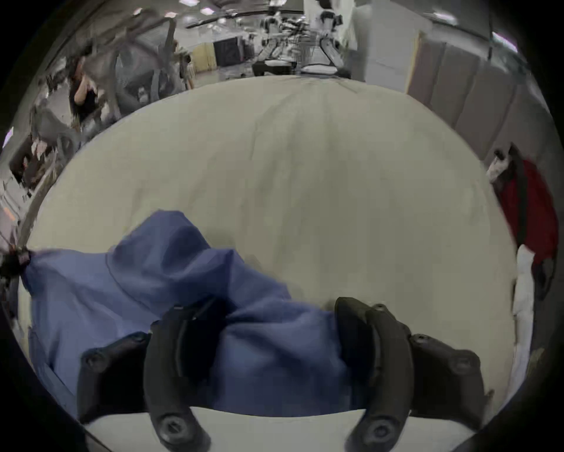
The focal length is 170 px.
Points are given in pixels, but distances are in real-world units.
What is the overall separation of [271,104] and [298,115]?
0.205 ft

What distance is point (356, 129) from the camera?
7.04 inches

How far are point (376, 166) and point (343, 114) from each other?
0.121m

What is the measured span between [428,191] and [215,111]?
317mm

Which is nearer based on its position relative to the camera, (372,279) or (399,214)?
(372,279)

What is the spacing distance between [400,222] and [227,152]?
0.561 ft

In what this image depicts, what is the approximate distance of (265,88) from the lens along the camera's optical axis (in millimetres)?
277

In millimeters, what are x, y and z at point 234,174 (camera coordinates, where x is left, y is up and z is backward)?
(41, 45, -137)

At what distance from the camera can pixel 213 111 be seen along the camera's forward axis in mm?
220

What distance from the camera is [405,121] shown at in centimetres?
21.6

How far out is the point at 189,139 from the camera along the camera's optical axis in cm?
17.6

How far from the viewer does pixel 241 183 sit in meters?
0.131

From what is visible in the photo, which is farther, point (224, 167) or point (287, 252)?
point (224, 167)

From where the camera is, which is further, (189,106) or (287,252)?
(189,106)

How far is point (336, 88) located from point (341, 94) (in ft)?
0.179

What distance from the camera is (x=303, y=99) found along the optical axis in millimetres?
235

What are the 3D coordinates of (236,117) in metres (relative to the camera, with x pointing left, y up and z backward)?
(0.064, 0.153, -0.199)

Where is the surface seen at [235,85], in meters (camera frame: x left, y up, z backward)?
(0.117, 0.355, -0.315)

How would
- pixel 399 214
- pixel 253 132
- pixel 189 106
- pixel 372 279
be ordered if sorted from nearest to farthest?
pixel 372 279, pixel 399 214, pixel 253 132, pixel 189 106

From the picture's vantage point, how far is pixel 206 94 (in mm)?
292

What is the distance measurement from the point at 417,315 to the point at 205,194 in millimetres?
182

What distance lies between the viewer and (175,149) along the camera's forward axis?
167 millimetres

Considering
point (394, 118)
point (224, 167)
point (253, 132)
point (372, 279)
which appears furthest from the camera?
point (394, 118)
